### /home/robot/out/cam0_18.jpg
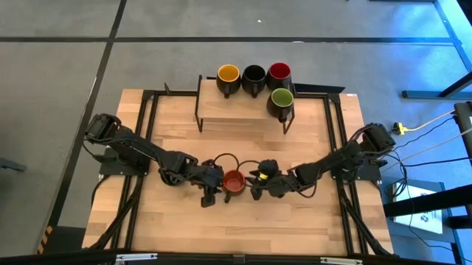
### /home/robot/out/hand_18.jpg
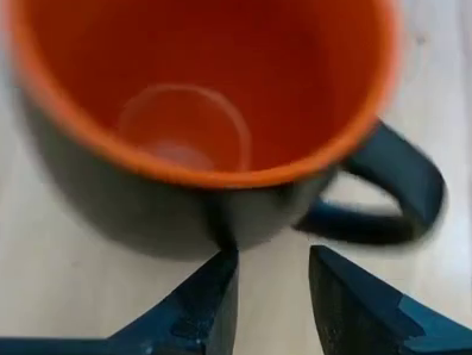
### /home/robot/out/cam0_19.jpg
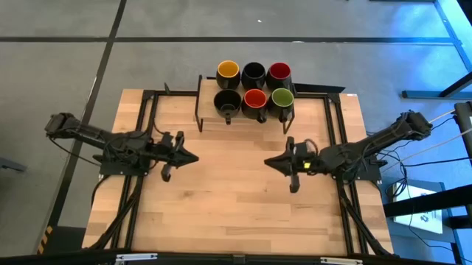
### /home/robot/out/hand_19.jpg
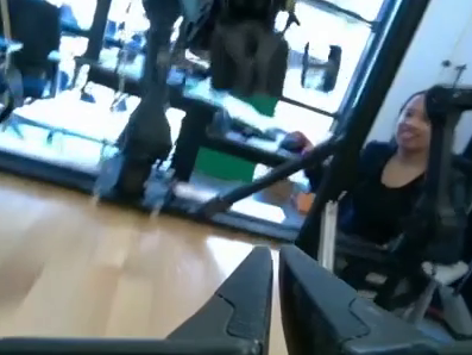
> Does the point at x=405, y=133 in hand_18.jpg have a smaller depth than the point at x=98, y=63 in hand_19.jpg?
yes
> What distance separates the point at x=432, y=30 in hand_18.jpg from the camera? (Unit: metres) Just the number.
0.252
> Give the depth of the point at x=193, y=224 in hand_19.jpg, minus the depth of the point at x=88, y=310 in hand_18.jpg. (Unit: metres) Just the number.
0.564
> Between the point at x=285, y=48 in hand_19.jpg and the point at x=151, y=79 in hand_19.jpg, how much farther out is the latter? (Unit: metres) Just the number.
0.292
